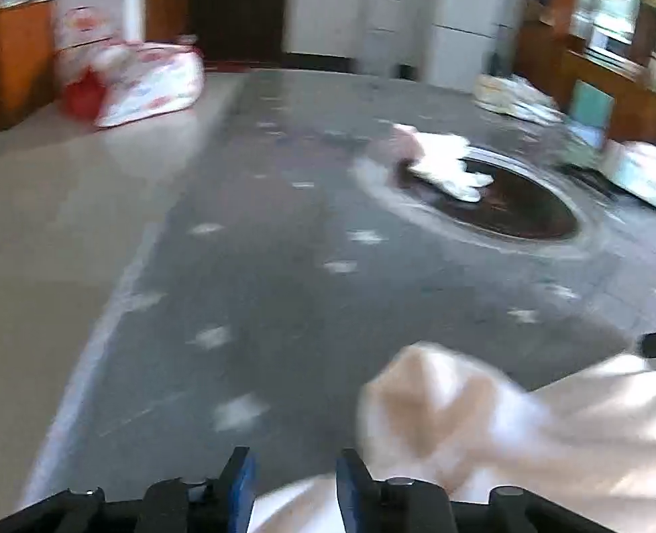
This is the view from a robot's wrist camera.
depth of the grey star-patterned table at pixel 293,271
Report lengths in m. A rough figure will do. 0.4 m.
depth of pixel 284,25
Report lengths in m. A rough figure will do. 4.1 m.
depth of pixel 416,239
Report lengths in m. A rough figure will do. 0.5 m.
depth of the cream-white garment at pixel 561,445
Report lengths in m. A rough figure will do. 0.2 m.
depth of pixel 83,161
Report lengths in m. A rough figure will do. 2.2 m.
depth of pixel 92,163
Report lengths in m. A rough figure will do. 2.2 m.
How far is it from pixel 49,312 over to the grey star-patterned table at pixel 293,271, in m? A rough figure will do. 1.2 m.
dist pixel 416,239 to the cream-white garment at pixel 561,445, in m? A rough figure will do. 0.3 m.
